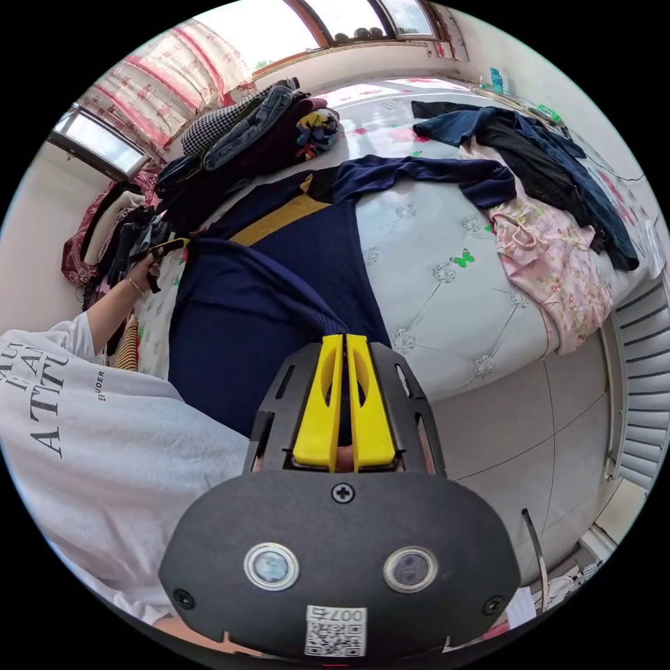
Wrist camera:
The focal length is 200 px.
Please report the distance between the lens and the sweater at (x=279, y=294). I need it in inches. That's 11.4 inches.
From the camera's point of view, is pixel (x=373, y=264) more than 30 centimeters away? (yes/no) no
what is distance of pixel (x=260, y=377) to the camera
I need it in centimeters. The depth is 28.2 centimeters.
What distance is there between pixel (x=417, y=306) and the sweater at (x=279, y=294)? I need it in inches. Estimated: 7.8 inches.
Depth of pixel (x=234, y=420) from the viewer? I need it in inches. The depth is 11.4 inches.
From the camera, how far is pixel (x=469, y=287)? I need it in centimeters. Maybe 20.7 centimeters.
